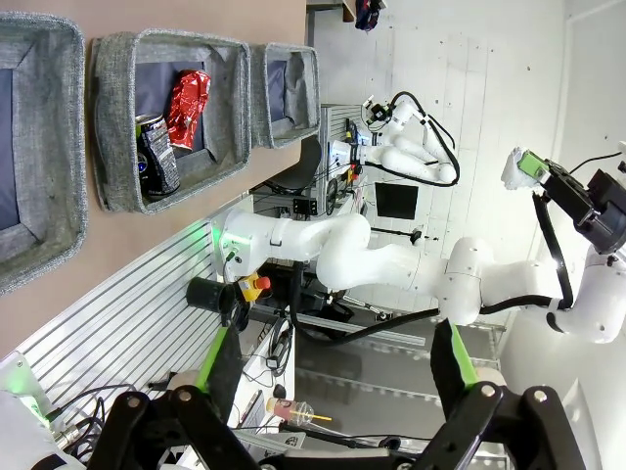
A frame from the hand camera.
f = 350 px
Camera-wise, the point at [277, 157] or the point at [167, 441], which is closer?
the point at [167, 441]
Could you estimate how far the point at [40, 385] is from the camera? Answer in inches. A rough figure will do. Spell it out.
seventeen inches
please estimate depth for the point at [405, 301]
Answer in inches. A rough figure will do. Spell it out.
one hundred fifty-three inches
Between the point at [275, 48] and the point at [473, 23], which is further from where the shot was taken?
the point at [473, 23]
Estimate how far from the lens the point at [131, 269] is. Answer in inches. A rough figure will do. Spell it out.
twenty-six inches
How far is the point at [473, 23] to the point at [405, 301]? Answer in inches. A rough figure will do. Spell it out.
one hundred nineteen inches
